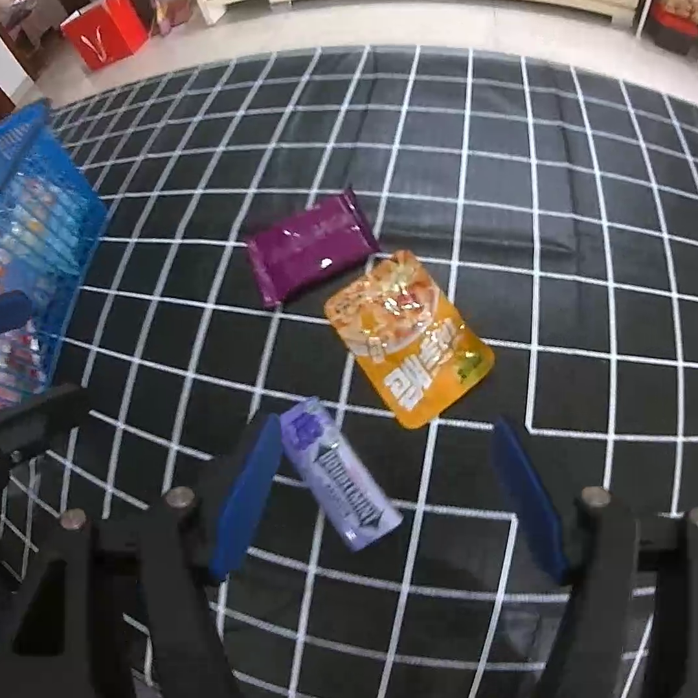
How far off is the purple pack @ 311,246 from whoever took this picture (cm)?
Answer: 24 cm
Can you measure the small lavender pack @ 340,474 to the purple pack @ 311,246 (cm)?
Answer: 14 cm
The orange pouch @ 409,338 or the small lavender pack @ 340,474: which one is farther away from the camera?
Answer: The orange pouch
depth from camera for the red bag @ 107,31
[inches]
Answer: 44 in
